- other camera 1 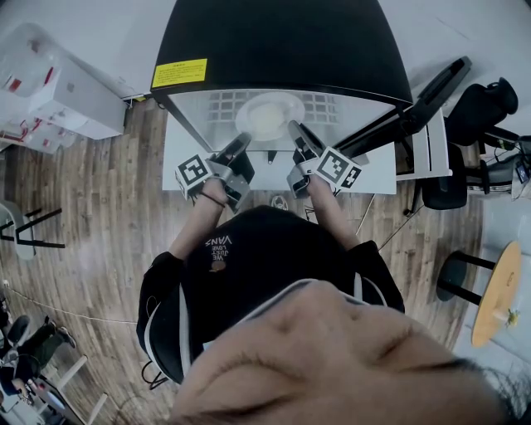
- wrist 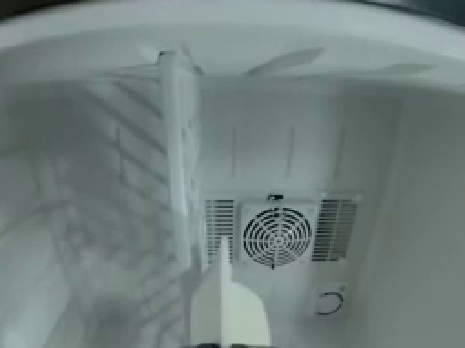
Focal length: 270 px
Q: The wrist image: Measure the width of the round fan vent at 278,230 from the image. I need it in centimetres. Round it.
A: 8 cm
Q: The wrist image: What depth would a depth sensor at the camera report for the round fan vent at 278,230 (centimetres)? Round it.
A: 31 cm
